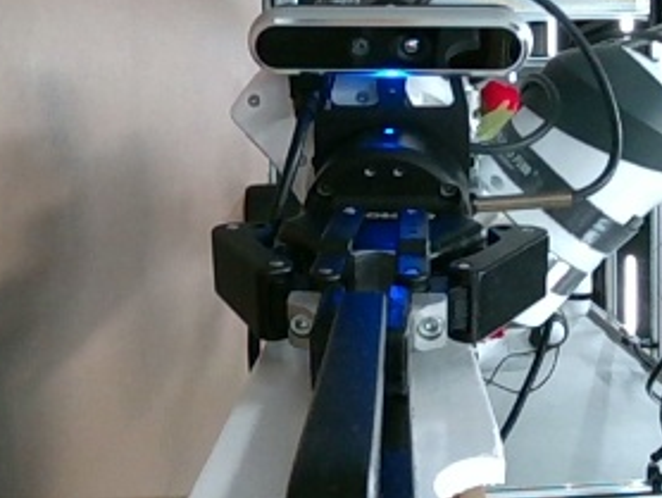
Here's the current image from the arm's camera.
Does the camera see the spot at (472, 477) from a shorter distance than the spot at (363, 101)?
yes
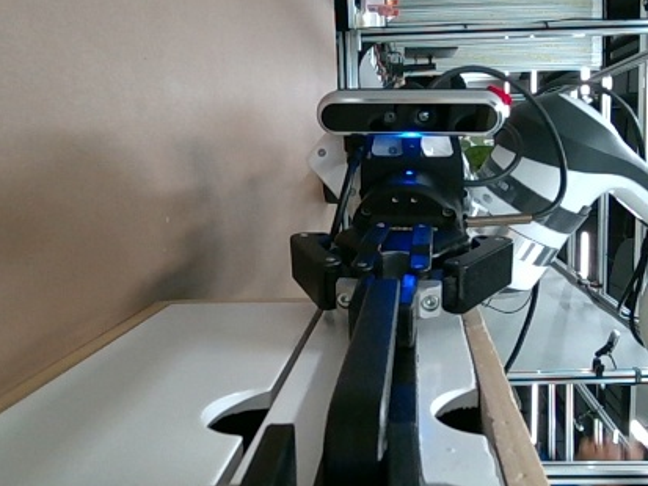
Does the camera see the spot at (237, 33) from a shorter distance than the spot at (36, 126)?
no
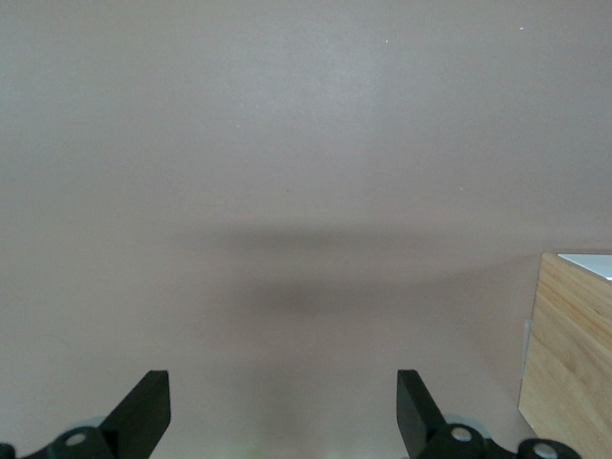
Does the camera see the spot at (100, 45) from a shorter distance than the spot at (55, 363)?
yes
